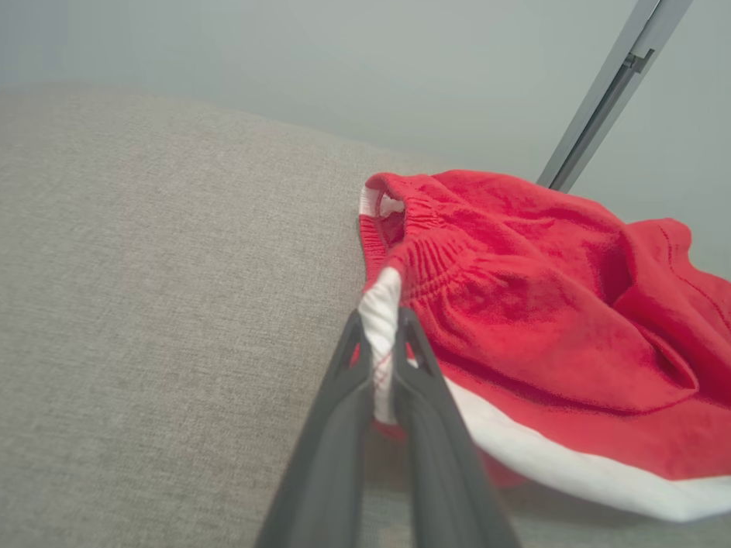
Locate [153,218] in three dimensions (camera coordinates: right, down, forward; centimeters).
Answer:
(-11.6, -3.0, 21.8)

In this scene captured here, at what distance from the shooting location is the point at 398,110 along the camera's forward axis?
598 millimetres

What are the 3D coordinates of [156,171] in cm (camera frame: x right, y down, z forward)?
(-13.5, -6.6, 25.4)

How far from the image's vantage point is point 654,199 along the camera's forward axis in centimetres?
66.4

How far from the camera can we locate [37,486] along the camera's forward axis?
0.404 feet

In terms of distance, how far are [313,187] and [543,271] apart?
172 millimetres

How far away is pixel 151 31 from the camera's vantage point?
21.31 inches

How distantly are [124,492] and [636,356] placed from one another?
207 millimetres

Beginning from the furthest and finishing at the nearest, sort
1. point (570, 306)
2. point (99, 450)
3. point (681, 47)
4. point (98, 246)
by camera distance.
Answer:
point (681, 47), point (98, 246), point (570, 306), point (99, 450)

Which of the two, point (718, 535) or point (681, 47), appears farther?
point (681, 47)

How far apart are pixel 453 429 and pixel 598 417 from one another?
126 mm

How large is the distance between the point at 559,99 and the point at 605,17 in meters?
0.119

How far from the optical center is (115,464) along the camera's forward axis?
131 millimetres

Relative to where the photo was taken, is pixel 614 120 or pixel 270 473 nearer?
pixel 270 473

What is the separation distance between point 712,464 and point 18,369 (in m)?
0.277

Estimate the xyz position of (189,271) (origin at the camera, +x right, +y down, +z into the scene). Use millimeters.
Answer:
(-86, -1, 194)

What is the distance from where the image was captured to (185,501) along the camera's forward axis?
0.417 ft

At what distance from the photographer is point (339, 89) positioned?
58.1cm

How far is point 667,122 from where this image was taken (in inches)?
22.58

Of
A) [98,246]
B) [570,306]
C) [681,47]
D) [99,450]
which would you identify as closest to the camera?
[99,450]

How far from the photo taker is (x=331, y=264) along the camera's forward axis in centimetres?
21.7

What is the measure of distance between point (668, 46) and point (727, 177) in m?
0.275
